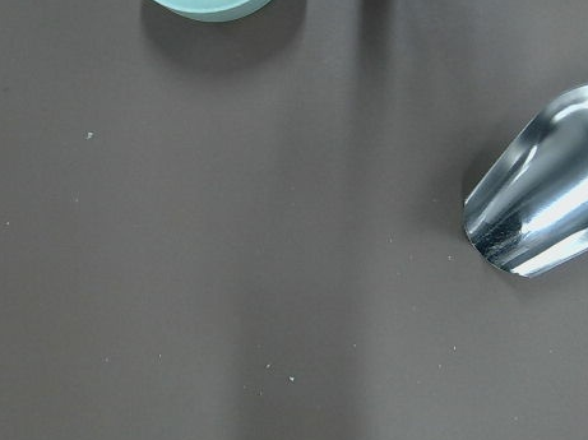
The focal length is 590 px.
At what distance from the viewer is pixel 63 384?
1.510 feet

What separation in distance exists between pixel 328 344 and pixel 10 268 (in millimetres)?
257

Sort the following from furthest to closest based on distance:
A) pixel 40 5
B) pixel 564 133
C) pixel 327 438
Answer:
pixel 40 5
pixel 327 438
pixel 564 133

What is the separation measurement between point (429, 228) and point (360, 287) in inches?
2.60

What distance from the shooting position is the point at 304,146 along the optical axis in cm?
44.9

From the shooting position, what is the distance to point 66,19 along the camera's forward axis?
49.5cm

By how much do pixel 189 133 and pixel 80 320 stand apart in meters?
0.166

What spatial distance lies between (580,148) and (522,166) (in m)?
0.041

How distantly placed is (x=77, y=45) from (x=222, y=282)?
232 mm

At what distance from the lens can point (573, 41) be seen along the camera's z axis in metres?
0.423

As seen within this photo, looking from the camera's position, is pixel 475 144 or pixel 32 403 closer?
pixel 475 144

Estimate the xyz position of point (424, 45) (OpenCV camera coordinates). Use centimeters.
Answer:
(9.9, -13.4, 44.2)

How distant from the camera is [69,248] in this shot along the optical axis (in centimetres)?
47.2

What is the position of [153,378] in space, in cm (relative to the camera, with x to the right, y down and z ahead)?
(-10.4, 11.7, 44.9)

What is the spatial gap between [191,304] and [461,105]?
0.251m

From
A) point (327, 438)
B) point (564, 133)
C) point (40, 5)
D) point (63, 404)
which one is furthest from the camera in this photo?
point (40, 5)

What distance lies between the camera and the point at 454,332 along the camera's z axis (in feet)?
1.363

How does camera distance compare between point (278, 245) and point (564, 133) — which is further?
point (278, 245)

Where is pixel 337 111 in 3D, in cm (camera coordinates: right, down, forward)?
(3.3, -8.3, 44.8)

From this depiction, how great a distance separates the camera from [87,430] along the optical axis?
45.3 cm

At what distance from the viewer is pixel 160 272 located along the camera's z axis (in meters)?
0.457

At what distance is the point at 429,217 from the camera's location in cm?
42.7

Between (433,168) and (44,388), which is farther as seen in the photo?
(44,388)
